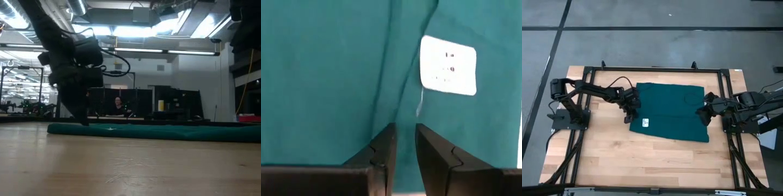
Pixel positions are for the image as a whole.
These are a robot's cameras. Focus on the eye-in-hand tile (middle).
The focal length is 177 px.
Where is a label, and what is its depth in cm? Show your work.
Pixel: (447, 65)
Edges: (444, 92), (451, 42)
Apparent span = sqrt((451 - 444)^2 + (92 - 42)^2) = 50 px
Actual span: about 4.1 cm
Distance from the camera = focal length * actual span / apparent span = 177 * 4.1 / 50 = 14.5 cm
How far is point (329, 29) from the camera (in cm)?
11.3
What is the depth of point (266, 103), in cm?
9.9
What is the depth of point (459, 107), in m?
0.136
